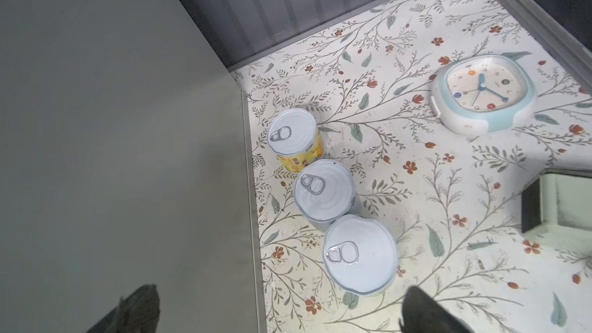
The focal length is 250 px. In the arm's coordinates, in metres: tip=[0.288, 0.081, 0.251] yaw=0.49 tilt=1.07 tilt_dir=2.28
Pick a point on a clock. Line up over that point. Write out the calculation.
Clock: pixel (483, 94)
Spot straight below the gripper: (356, 315)
Error right in the image ≈ 0.196 m
Error up in the image ≈ 0.219 m
Image right, in the arm's axes = (cos(yaw), sin(yaw)) = (cos(0.49), sin(0.49)) = (0.882, 0.471)
Image up, in the arm's axes = (-sin(yaw), cos(yaw)) = (-0.471, 0.882)
Move = error right × image right + error up × image up = 0.196 × (0.882, 0.471) + 0.219 × (-0.471, 0.882) = (0.070, 0.285) m
Target = tip + move = (0.288, 0.081) + (0.070, 0.285) = (0.358, 0.366) m
Distance to move = √(0.070² + 0.285²) = 0.293 m
Lined up before moving (within 0.02 m)? 0.293 ≥ 0.02, so no
